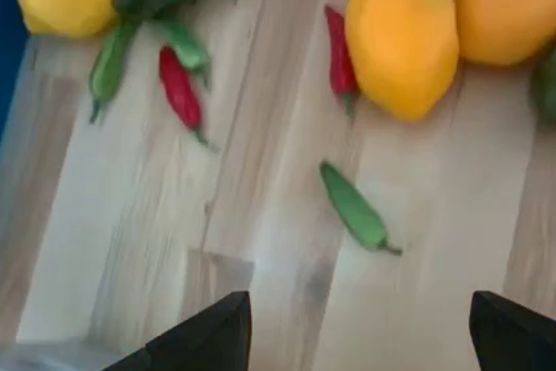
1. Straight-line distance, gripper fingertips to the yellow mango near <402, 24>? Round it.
0.15m.
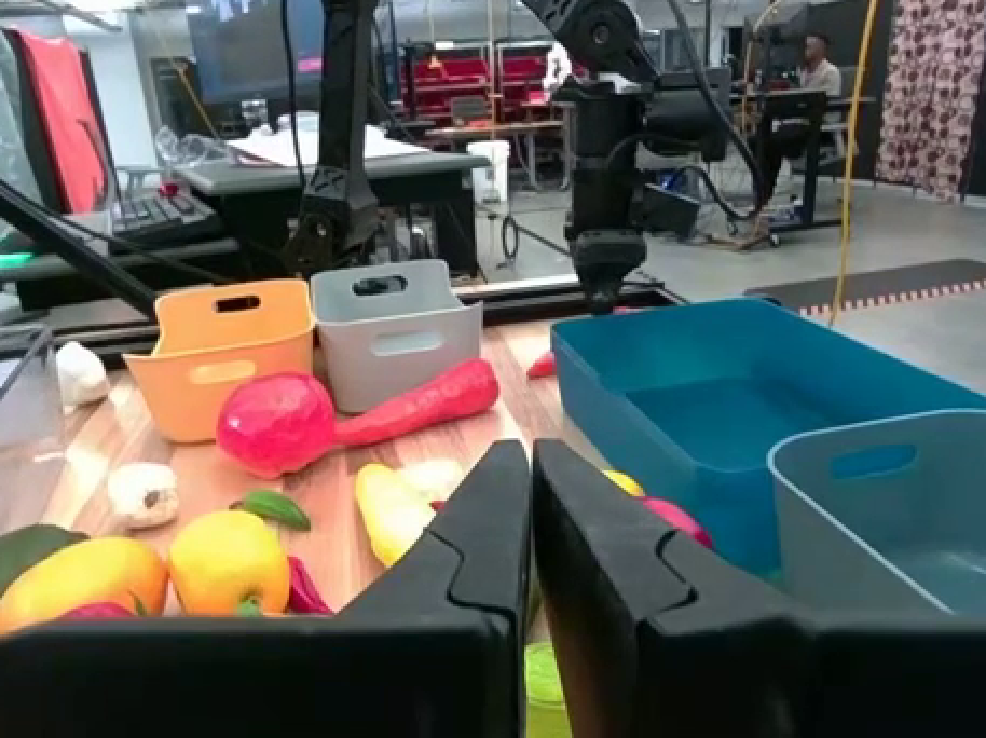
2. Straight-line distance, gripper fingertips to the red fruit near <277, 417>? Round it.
0.39m.
